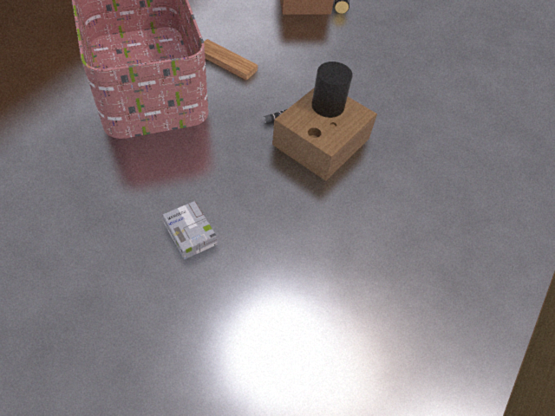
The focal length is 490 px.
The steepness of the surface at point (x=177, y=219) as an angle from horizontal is 0°.
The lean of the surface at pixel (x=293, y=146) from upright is 0°.
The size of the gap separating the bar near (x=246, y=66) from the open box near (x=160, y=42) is 11 mm.
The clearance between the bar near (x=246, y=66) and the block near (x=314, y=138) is 114 mm.
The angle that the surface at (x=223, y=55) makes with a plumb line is 89°.
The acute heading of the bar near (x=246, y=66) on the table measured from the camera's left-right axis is 35°.
